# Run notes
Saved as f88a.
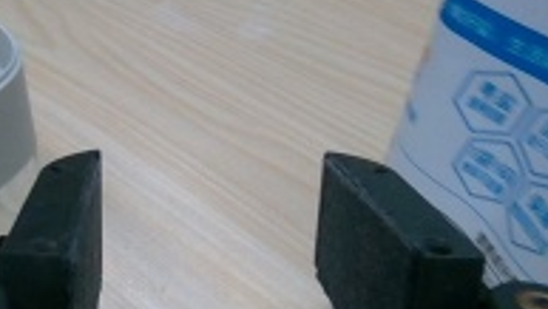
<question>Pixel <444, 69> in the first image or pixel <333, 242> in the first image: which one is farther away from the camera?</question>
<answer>pixel <444, 69> in the first image</answer>
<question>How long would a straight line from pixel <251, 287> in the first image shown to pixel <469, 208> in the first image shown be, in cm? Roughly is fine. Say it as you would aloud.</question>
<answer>fourteen centimetres</answer>
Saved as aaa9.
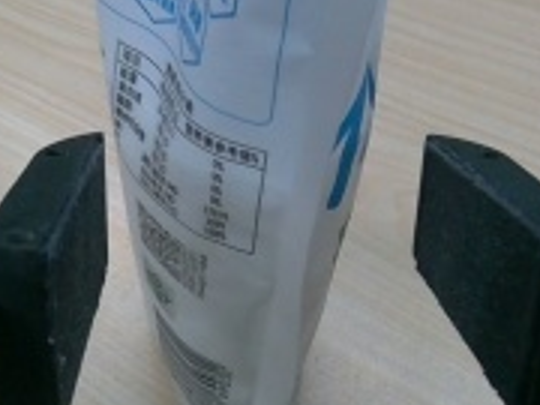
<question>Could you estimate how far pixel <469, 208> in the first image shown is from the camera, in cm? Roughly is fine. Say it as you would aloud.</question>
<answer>thirteen centimetres</answer>
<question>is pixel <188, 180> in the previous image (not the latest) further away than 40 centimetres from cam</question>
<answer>nope</answer>
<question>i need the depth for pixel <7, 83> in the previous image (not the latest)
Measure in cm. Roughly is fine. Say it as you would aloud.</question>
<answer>sixteen centimetres</answer>
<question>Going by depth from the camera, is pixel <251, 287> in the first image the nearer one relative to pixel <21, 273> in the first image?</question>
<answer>nope</answer>
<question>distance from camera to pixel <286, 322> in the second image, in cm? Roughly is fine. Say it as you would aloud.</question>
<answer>twelve centimetres</answer>
